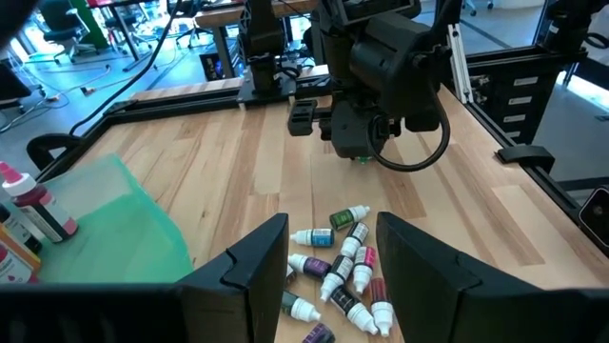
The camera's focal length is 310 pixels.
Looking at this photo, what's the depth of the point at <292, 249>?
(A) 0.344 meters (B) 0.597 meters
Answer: (A) 0.344 meters
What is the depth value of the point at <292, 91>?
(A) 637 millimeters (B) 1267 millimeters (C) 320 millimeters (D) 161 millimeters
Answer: (A) 637 millimeters
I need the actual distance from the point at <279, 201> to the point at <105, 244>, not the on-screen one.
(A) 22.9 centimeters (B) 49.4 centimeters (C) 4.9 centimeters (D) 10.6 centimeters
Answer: (A) 22.9 centimeters
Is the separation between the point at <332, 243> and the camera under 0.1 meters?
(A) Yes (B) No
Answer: (B) No
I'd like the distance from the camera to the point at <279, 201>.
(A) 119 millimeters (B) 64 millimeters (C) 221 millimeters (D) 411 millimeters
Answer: (D) 411 millimeters
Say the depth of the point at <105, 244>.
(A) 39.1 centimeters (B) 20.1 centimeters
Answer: (A) 39.1 centimeters
